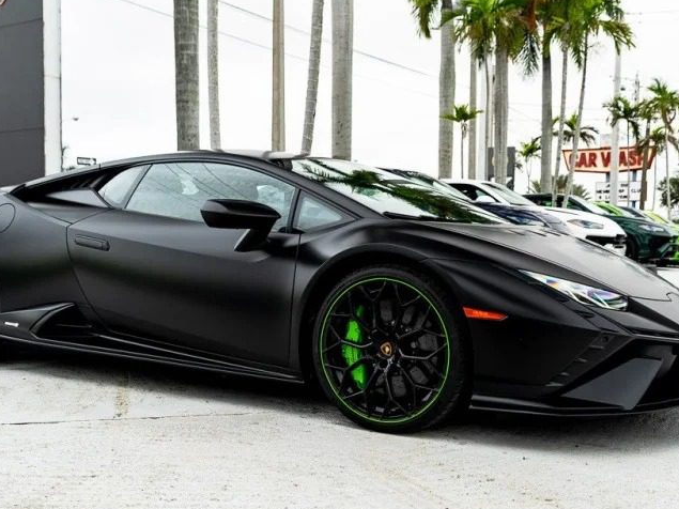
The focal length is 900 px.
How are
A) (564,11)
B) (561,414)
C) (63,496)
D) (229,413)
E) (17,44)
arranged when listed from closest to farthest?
(63,496) < (561,414) < (229,413) < (17,44) < (564,11)

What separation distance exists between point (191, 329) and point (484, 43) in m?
23.1

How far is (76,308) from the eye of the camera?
4662 millimetres

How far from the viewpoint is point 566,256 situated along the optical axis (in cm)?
390

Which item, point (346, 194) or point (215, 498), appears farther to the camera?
point (346, 194)

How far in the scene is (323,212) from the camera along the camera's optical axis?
406cm

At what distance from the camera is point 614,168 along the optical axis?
115 feet

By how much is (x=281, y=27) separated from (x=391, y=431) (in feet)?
47.8

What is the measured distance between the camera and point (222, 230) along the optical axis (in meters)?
4.21

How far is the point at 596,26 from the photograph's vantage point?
2354 centimetres

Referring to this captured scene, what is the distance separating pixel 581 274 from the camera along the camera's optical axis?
369 cm

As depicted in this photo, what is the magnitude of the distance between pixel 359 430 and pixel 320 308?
21.7 inches

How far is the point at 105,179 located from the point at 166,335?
3.43 feet

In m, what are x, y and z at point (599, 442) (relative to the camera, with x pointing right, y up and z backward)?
(1.08, -0.78, -3.78)

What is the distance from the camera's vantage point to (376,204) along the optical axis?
4098 millimetres

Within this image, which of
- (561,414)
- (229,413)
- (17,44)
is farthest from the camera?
(17,44)

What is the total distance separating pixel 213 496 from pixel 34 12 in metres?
9.54

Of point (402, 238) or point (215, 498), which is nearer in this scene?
point (215, 498)

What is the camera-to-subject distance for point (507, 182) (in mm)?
28248

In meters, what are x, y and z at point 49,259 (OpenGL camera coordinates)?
(-1.54, -0.03, -4.75)

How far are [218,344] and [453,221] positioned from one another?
4.01 feet

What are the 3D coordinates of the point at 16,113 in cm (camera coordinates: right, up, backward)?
(-406, 177, -1126)
